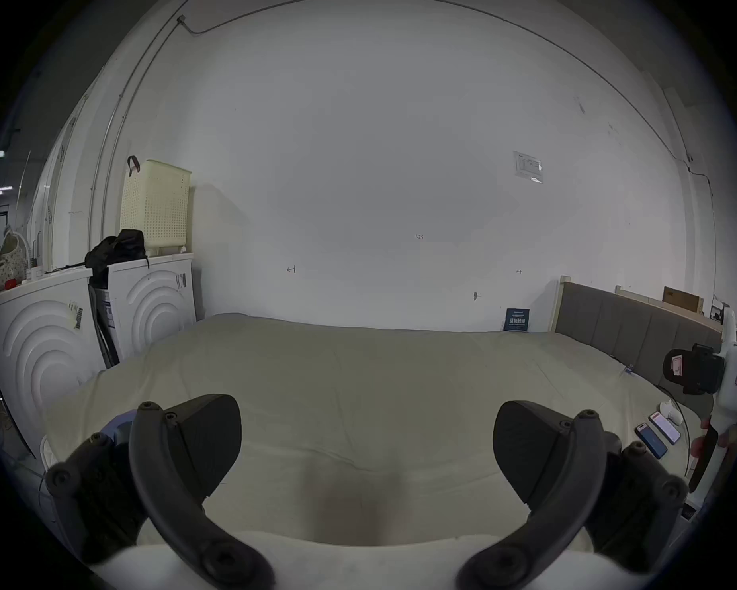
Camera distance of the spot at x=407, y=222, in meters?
1.056
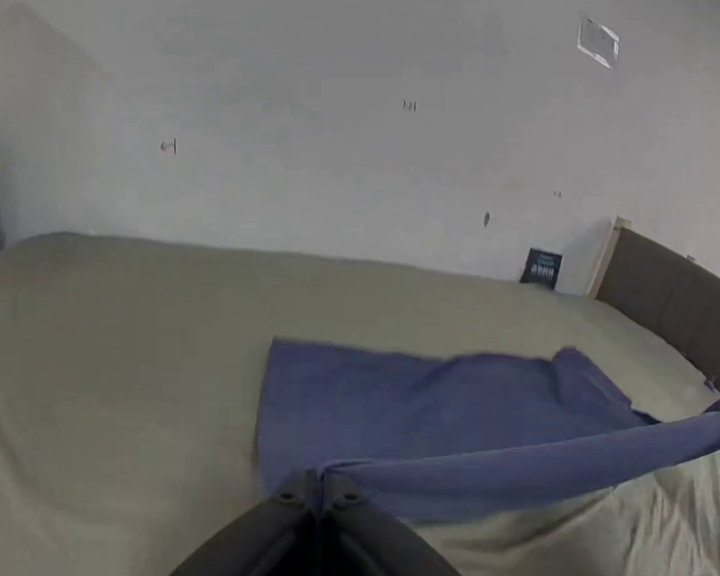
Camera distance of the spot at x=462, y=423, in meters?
0.438
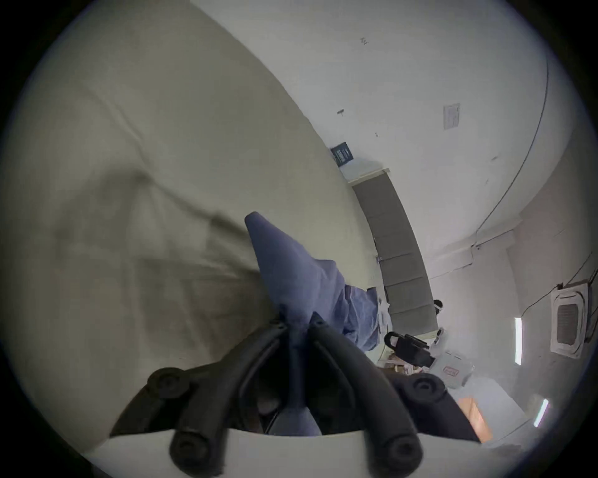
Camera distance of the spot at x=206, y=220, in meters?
0.129
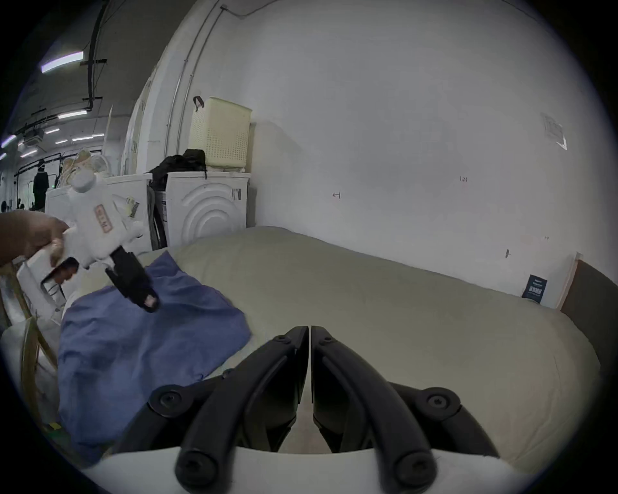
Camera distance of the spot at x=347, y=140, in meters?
0.857
